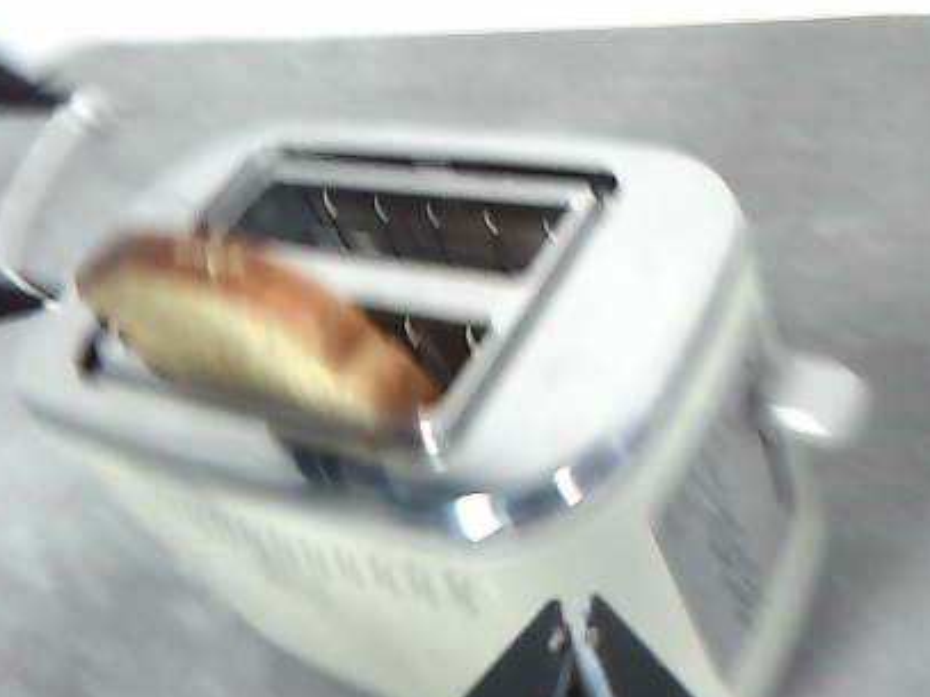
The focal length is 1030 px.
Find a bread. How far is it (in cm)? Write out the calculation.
Position in the image: (204, 305)
Endpoints: (78, 276), (411, 357)
Size in the image = sqrt((411 - 78)^2 + (357 - 276)^2) = 343 px
True size ≈ 10.5 cm
Depth = focal length * true size / size in the image = 1030 * 10.5 / 343 = 31.5 cm
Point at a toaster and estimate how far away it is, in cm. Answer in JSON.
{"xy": [615, 439], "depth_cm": 26.6}
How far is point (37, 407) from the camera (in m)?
0.355
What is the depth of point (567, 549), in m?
0.270
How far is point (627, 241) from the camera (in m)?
0.307
